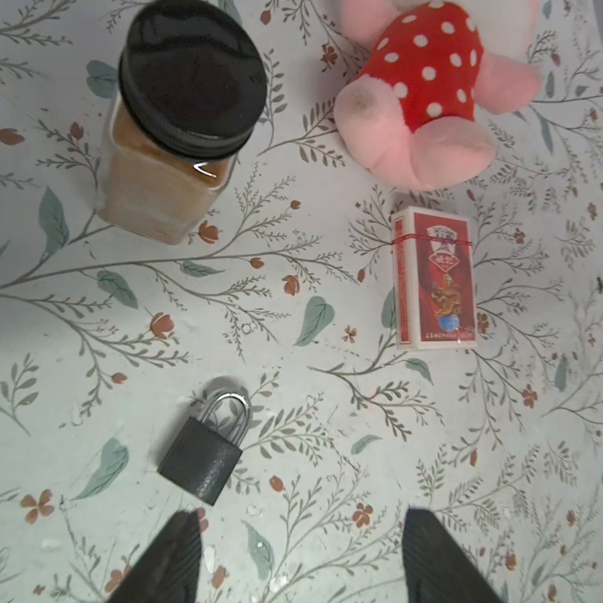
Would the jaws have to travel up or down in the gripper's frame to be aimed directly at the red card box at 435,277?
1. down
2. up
1.

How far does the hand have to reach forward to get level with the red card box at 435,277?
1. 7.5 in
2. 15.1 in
1.

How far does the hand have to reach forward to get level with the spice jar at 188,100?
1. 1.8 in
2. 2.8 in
2.

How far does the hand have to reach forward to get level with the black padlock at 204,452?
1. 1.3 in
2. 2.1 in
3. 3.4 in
3.

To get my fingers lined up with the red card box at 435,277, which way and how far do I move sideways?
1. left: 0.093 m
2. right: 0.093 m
2.

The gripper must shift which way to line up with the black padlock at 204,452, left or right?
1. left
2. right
1.

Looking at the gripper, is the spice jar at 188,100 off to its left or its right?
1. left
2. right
1.

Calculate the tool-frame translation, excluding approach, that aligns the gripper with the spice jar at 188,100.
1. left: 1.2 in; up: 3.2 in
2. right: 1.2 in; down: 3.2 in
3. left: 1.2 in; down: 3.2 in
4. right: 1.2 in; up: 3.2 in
1.

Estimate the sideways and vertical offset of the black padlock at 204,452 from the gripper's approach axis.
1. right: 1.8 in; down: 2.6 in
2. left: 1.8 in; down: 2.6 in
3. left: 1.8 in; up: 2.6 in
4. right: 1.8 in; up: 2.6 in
2.

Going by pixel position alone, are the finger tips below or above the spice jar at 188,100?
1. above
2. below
2.

